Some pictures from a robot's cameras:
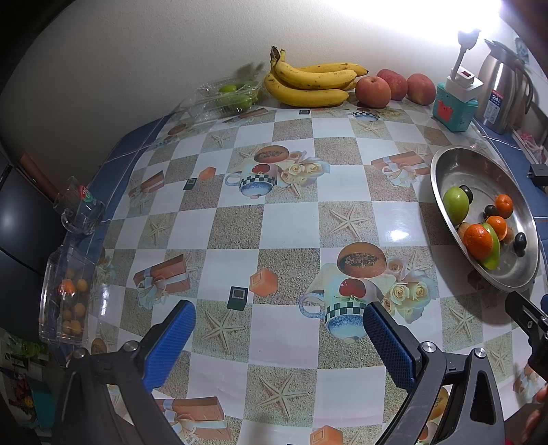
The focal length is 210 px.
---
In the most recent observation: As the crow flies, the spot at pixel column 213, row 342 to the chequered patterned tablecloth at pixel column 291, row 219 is sixteen centimetres.
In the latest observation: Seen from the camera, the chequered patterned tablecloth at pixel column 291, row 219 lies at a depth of twenty-four centimetres.
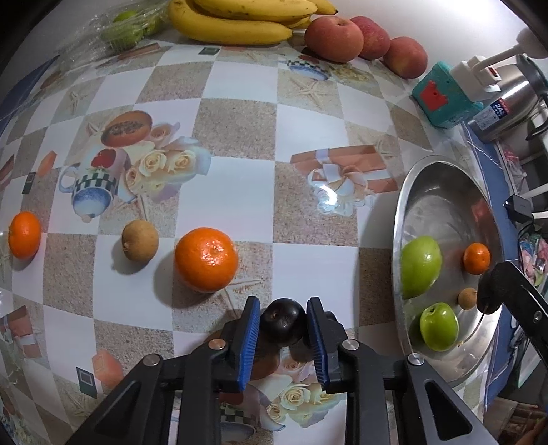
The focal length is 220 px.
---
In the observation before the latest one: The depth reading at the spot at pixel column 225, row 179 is twenty-nine centimetres.
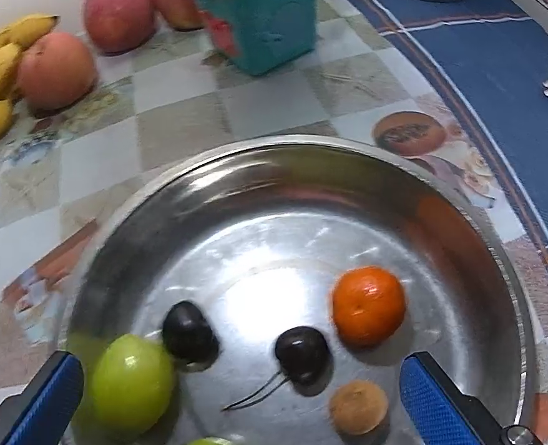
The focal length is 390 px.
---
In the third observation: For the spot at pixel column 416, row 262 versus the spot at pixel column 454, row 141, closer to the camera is the spot at pixel column 416, row 262.
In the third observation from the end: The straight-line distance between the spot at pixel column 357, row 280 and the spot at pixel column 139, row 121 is seventy-four centimetres.
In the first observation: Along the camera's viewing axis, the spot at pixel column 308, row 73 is thirty centimetres out.
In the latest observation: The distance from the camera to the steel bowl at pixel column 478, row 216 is seventeen centimetres.
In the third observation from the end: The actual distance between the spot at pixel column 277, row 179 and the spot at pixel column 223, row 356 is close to twenty-two centimetres.
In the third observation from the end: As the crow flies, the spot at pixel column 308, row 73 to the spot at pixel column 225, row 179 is twenty-seven centimetres.
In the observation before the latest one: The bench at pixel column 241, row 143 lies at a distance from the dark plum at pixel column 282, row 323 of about thirteen centimetres.
